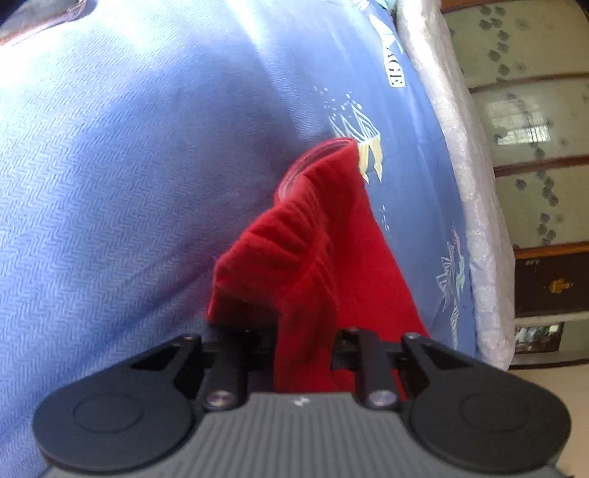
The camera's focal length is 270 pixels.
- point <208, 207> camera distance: 13 centimetres
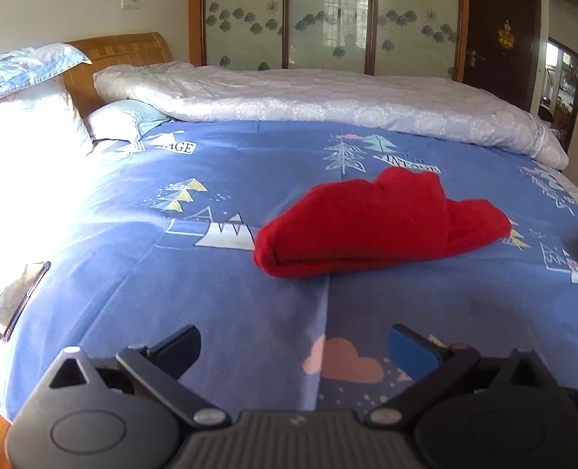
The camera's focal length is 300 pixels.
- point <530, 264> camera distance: 35 centimetres
